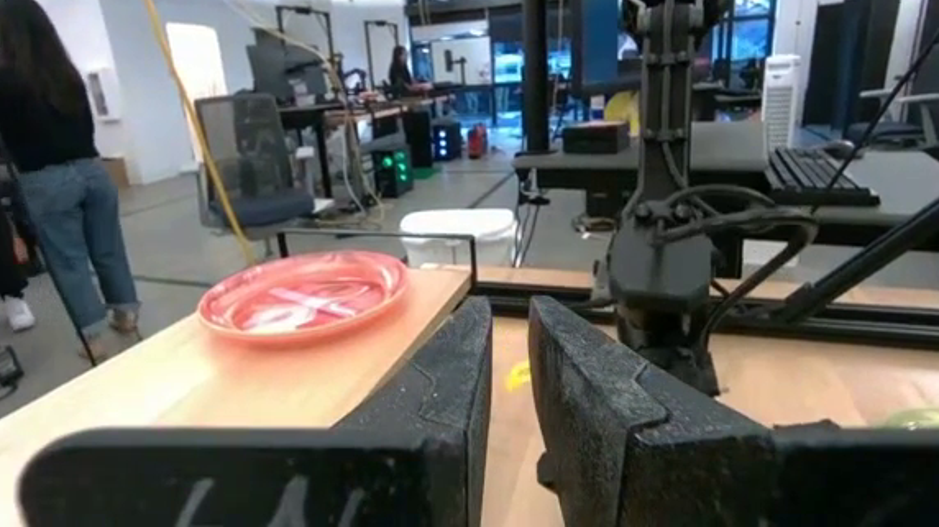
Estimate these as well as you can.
The horizontal offset in the image from the tool tip to the pink-red plate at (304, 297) is 13.8 centimetres left.
The forward offset of the pink-red plate from the gripper's fingertips along the gripper's pointing direction is 28.3 centimetres.
